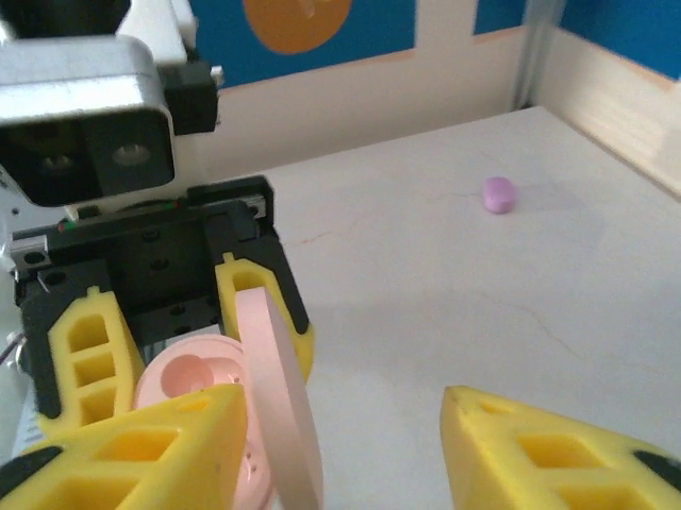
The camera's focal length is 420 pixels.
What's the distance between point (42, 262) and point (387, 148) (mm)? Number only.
643
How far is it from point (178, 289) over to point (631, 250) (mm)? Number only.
555
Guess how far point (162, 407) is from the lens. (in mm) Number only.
78
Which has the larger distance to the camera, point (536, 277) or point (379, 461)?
point (536, 277)
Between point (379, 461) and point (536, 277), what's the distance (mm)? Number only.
288
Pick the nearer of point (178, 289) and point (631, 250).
point (178, 289)
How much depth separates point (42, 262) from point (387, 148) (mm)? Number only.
584
